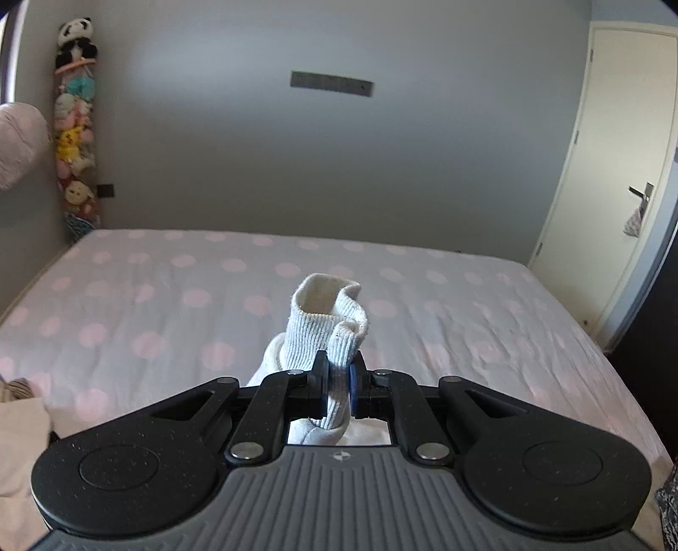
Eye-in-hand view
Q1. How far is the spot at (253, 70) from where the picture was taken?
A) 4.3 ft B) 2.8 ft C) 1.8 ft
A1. A

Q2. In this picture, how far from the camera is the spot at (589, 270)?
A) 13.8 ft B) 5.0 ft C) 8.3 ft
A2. B

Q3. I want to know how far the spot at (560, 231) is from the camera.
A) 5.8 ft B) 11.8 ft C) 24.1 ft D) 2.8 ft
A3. A

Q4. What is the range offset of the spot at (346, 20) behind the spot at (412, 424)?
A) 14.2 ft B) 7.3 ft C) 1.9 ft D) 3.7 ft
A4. D

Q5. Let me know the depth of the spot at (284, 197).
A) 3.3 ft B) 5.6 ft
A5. B

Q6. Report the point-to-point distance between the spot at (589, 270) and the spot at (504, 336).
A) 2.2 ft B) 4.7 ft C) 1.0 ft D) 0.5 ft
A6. B

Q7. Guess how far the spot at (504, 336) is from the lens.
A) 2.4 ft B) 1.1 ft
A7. A

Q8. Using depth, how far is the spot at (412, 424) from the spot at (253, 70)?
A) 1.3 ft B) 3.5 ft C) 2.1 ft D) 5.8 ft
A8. D

